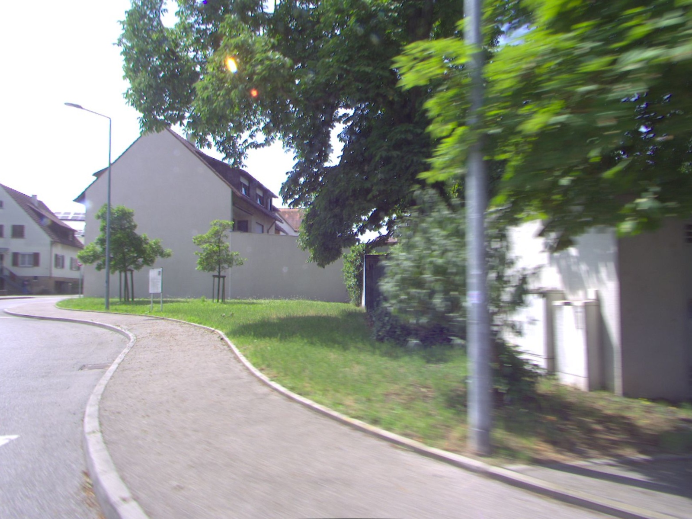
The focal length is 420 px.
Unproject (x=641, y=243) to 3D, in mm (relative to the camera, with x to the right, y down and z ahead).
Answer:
(3407, -176, 4881)

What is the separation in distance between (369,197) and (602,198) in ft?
22.2

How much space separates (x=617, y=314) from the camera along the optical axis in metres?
4.86

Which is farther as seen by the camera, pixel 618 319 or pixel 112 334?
pixel 112 334

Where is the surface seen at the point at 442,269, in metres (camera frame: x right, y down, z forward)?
(0.96, 0.10, 4.21)

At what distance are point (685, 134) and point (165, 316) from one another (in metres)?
15.4

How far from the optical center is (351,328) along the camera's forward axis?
10.3m

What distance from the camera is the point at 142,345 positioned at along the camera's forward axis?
8.78 meters

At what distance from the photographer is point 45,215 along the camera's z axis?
1782 inches

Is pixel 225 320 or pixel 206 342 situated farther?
pixel 225 320

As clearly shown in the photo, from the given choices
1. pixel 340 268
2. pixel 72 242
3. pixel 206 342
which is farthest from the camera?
pixel 72 242

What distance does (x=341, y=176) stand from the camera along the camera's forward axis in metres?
10.7

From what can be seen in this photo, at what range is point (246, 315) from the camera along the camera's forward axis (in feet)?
41.4

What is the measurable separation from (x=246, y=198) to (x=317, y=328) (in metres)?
19.9

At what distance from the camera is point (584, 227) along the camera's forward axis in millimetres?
3269

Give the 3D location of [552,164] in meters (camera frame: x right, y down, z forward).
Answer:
(1.42, -0.63, 2.92)

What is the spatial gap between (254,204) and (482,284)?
28.2 meters

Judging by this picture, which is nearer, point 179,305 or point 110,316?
point 110,316

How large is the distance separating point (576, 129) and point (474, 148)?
2.39 ft

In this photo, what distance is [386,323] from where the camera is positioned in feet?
26.1

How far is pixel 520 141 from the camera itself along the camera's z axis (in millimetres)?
3384

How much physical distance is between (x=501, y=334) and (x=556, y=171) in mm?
1929

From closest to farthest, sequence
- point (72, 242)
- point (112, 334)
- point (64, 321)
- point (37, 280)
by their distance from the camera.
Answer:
point (112, 334), point (64, 321), point (37, 280), point (72, 242)
